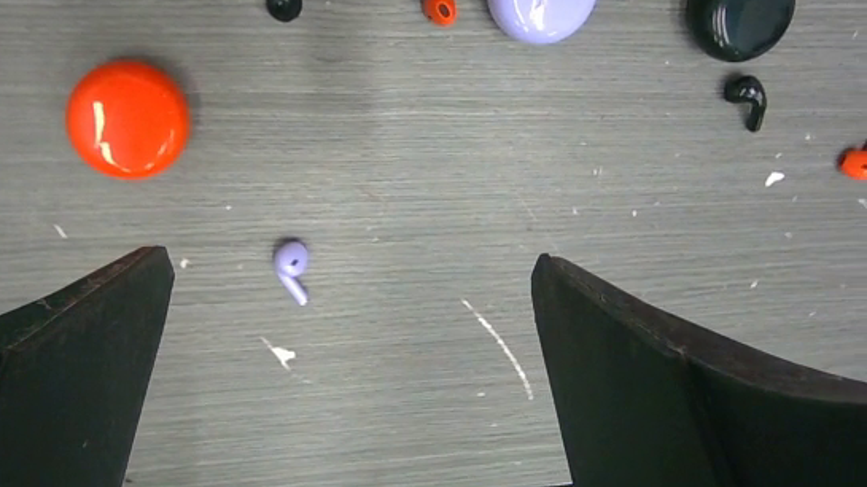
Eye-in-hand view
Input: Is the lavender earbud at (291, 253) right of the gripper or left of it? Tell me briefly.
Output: Should be left.
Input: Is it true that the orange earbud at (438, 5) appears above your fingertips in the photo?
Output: Yes.
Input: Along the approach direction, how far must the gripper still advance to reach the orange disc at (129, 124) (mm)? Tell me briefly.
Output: 97 mm more.
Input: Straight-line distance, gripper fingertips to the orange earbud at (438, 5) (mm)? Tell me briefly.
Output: Close to 157 mm.
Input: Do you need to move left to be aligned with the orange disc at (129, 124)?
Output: yes
